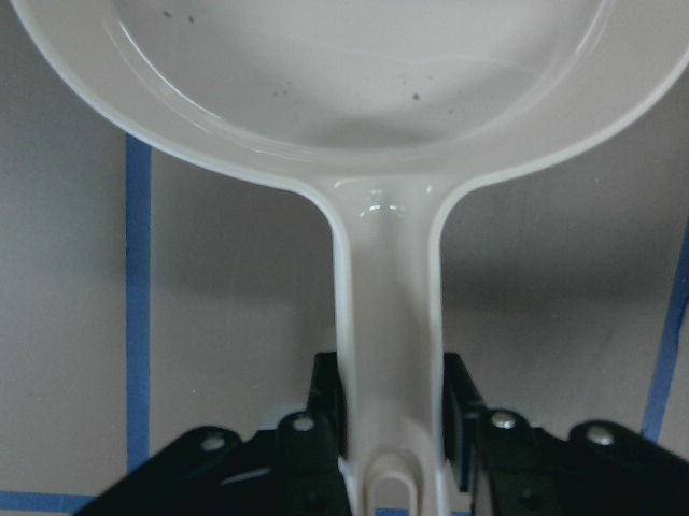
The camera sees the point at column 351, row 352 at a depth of 6 in.
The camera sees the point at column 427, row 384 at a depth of 6 in.
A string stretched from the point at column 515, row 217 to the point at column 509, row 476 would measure 6 in.
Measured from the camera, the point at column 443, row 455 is 5 in away.
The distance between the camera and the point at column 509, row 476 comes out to 4 in.
